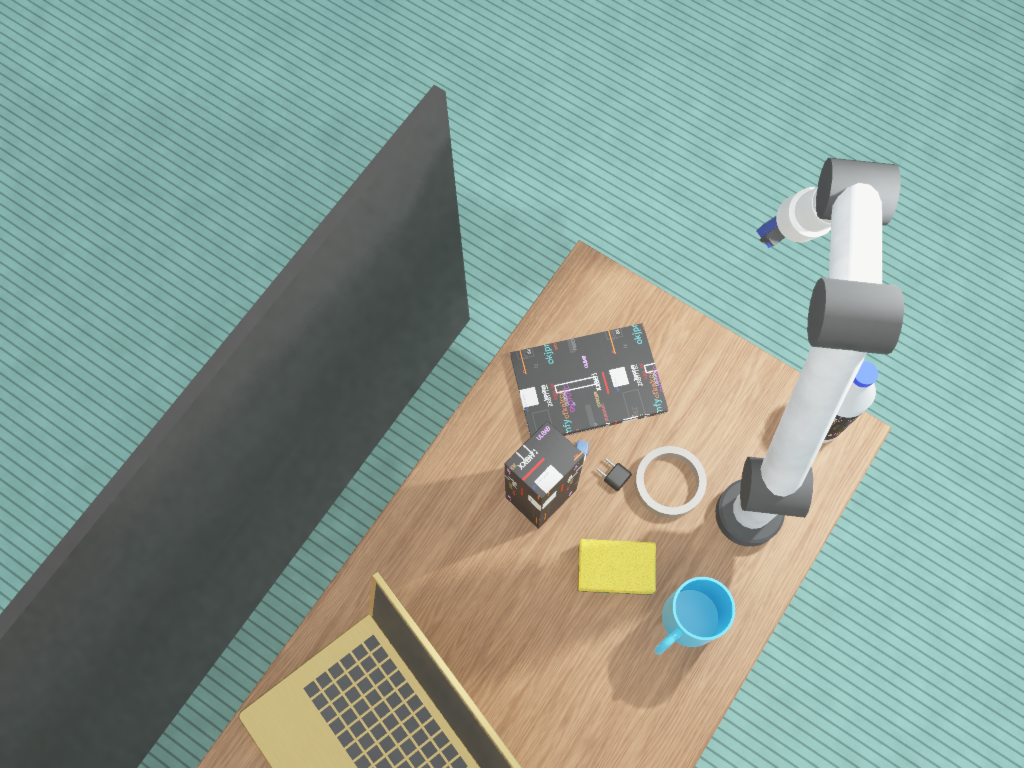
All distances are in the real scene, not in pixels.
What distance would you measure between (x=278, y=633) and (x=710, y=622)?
981 millimetres

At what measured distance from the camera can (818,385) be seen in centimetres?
107.4

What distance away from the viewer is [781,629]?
203.1 cm

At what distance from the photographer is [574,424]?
146.0cm

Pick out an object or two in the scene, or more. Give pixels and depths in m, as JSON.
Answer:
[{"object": "book", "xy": [589, 381], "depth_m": 1.481}, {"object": "box", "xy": [542, 474], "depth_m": 1.259}]

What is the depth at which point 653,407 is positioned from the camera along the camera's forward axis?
1468 millimetres

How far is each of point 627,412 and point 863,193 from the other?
0.476 metres

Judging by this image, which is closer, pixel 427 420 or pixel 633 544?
pixel 633 544

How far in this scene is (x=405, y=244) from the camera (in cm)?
165.1

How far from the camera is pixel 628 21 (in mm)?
2490

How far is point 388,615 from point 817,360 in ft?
1.925

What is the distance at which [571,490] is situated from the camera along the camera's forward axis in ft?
4.610

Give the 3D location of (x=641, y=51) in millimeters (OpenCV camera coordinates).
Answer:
(305, -784, 2463)

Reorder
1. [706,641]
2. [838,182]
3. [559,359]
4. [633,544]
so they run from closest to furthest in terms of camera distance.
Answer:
[838,182], [706,641], [633,544], [559,359]

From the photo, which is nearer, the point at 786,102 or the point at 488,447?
the point at 488,447

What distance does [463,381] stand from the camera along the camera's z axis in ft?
7.211

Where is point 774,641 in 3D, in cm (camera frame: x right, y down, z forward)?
(50.8, 49.9, 202.4)

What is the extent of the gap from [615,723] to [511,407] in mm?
447
